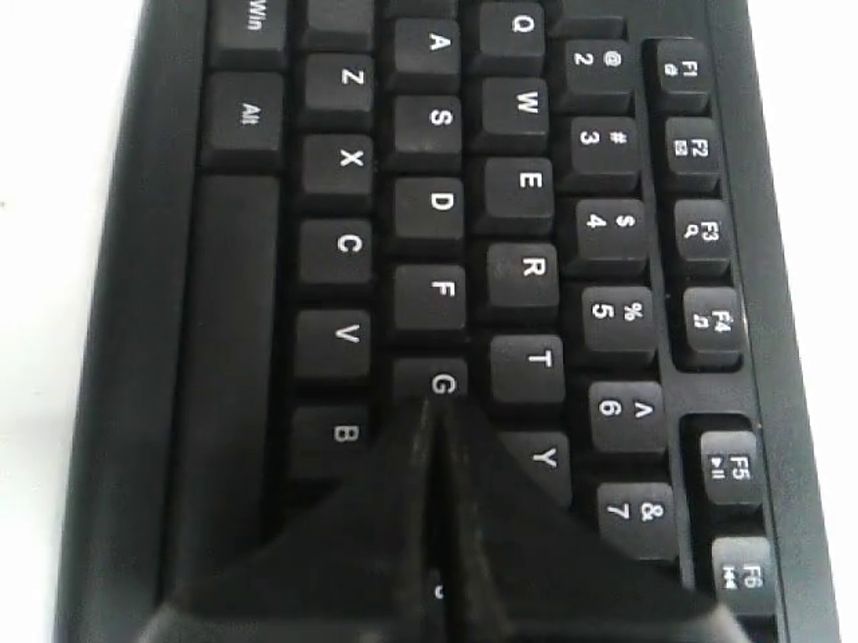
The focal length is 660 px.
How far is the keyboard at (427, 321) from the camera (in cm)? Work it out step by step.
True size ~ 14.5 cm
Edges: (91, 321), (791, 321)
Apparent size = 791 - 91 = 700 px
Depth = focal length * true size / apparent size = 660 * 14.5 / 700 = 13.7 cm
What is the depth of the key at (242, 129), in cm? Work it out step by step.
True size ~ 2.2 cm
Edges: (241, 170), (244, 73)
Apparent size = sqrt((244 - 241)**2 + (170 - 73)**2) = 97 px
Depth = focal length * true size / apparent size = 660 * 2.2 / 97 = 15.0 cm
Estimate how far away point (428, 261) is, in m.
0.137
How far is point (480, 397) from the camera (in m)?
0.129
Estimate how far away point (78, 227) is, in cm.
15.2
